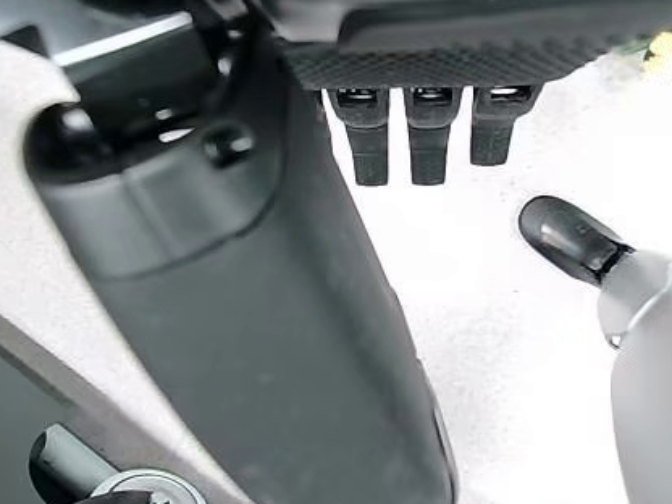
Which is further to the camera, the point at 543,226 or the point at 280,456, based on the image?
the point at 543,226

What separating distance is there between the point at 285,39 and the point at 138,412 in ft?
2.089

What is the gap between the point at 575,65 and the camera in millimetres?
73

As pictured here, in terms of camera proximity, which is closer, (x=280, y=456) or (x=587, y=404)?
(x=280, y=456)

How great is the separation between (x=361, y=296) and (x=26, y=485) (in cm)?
58.6

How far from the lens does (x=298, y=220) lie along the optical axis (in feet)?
0.182

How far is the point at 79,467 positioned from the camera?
1.840ft

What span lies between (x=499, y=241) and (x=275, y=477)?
0.516 metres

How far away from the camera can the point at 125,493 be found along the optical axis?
557 mm

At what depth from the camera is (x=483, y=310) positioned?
55.6cm

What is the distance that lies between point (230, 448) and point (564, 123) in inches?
21.82

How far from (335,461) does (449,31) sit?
6.1cm

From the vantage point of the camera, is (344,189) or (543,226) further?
(543,226)

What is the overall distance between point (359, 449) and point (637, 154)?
21.92 inches

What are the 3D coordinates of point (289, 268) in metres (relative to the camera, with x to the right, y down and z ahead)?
(-0.005, 0.002, 0.057)

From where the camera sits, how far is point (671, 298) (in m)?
0.187

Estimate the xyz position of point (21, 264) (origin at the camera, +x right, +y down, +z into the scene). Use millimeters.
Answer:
(-408, 13, 670)

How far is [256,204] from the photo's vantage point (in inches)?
2.06

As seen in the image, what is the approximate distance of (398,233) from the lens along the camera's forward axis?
579 millimetres

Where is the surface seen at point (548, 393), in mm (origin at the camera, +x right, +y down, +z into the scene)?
(241, 159, 541)

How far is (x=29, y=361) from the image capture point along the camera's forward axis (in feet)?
2.163
